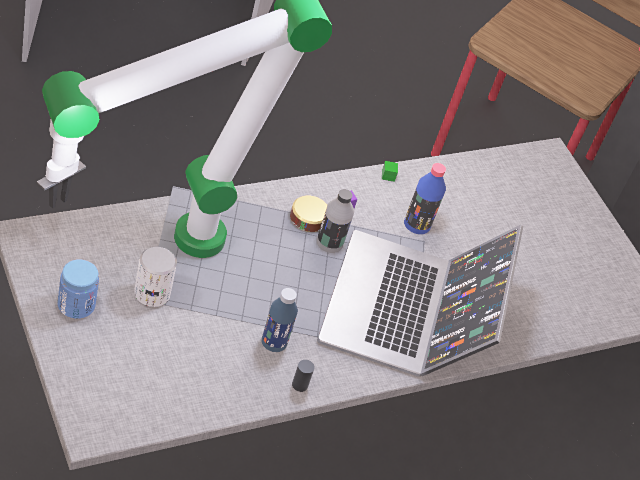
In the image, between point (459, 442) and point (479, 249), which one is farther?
point (459, 442)

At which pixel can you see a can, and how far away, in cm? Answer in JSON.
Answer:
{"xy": [308, 213], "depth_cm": 300.2}

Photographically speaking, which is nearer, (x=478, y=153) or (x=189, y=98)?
(x=478, y=153)

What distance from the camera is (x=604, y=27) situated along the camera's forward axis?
4167 mm

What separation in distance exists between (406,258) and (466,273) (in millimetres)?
147

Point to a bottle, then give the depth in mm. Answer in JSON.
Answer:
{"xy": [280, 321], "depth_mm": 2702}

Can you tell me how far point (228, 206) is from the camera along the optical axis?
2808mm

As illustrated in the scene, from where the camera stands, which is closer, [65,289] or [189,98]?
[65,289]

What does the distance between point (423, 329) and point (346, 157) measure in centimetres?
141.9

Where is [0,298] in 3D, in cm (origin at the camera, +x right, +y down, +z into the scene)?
(-83.7, 15.3, 358.8)

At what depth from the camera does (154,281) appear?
272.0 cm

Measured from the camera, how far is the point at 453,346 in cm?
277.5

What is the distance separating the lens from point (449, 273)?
298.7cm

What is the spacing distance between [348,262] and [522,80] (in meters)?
1.217

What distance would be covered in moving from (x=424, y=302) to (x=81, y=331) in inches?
28.79

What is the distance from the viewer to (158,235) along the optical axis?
2917 millimetres

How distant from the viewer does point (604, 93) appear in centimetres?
395.1

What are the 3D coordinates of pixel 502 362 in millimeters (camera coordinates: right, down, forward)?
(384, 258, 2883)

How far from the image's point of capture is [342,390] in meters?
2.746
